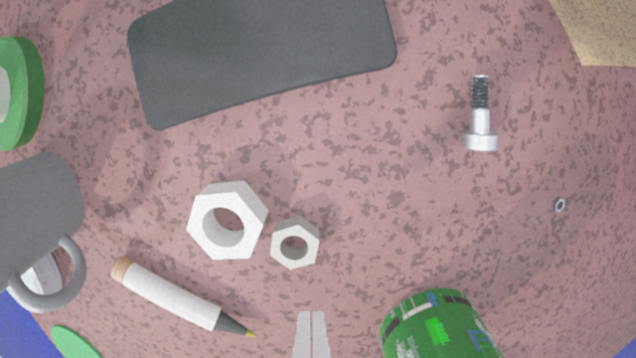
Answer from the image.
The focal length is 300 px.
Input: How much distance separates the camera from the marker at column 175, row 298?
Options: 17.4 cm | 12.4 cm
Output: 17.4 cm
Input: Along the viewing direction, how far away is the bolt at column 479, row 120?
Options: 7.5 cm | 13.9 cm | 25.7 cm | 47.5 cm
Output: 13.9 cm
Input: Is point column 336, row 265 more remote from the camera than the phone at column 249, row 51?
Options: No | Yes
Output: Yes
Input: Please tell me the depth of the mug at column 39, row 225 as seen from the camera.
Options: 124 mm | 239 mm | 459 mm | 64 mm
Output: 124 mm
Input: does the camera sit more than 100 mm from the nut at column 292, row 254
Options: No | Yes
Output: Yes
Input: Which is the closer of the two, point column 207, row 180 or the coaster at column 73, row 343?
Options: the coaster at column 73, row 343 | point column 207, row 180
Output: point column 207, row 180
